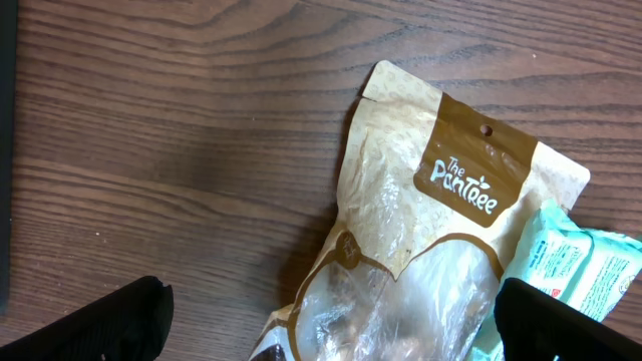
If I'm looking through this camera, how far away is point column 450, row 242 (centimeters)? Its depth is about 19.3 cm.
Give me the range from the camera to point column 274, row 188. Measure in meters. Maybe 0.210 m.
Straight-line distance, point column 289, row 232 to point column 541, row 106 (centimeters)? I get 17.7 cm.
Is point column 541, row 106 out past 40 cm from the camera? Nope.
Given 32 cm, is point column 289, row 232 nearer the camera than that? Yep.
